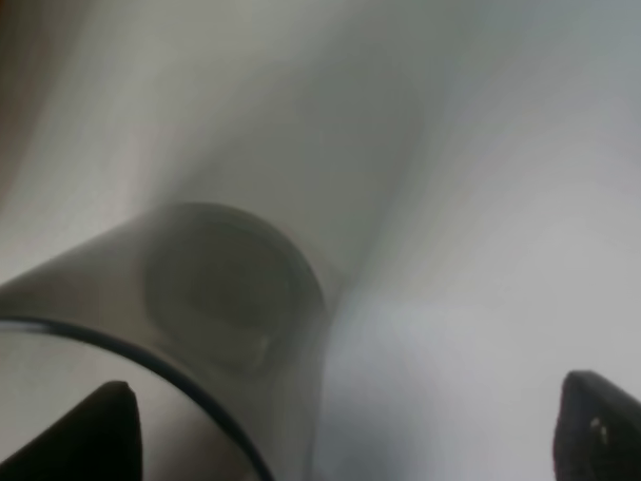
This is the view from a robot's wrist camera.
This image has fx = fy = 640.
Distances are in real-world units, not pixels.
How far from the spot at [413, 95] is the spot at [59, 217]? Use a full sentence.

The estimated distance from the spot at [413, 95] to the spot at [59, 217] is 10.4 centimeters.

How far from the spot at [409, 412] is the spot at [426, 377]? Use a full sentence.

The estimated distance from the spot at [409, 412] to the spot at [426, 377] is 1.2 centimeters.

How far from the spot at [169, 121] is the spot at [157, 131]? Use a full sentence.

The estimated distance from the spot at [169, 121] to the spot at [157, 131] is 0.4 centimeters.

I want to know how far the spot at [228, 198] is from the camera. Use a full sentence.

The spot at [228, 198] has a depth from the camera of 17.7 centimeters.

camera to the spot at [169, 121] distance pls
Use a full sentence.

The spot at [169, 121] sits 17.4 centimeters from the camera.

